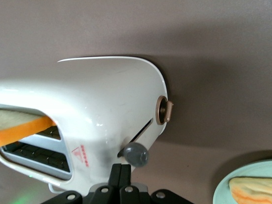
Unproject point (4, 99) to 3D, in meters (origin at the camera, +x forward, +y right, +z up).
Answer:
(0.196, -0.136, 0.002)

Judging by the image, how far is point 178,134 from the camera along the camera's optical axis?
30.6 centimetres

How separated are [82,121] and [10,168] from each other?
66.9cm

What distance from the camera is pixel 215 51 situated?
0.24m

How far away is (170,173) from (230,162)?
0.11 m

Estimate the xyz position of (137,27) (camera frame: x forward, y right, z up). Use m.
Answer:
(0.275, 0.001, 0.107)

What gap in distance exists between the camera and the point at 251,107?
0.802ft

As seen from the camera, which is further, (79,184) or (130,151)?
(79,184)

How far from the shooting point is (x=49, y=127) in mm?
197

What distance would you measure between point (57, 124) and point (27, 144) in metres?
0.13

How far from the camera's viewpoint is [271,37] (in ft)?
0.69

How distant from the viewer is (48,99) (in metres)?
0.17

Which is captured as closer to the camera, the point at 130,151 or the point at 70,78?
the point at 130,151

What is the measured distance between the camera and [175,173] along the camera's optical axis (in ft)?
1.10

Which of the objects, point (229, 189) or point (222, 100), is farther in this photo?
point (229, 189)

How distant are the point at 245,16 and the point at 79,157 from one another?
23.3 centimetres

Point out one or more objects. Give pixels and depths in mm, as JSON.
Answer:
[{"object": "toaster", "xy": [98, 105], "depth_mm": 165}]

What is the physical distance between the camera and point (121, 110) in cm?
17.7
